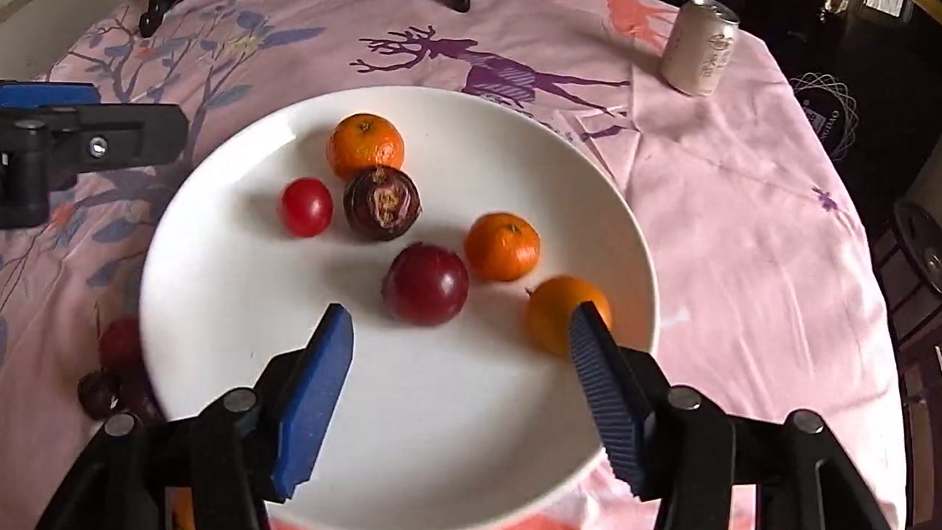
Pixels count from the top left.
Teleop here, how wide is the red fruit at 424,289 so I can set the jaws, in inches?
Approximately 1.4 in.
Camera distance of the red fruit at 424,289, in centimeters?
Approximately 18.9 cm.
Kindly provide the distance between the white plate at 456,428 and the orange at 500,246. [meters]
Approximately 0.086 m.
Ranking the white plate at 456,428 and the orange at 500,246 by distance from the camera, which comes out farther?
The orange.
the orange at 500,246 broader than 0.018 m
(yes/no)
Yes.
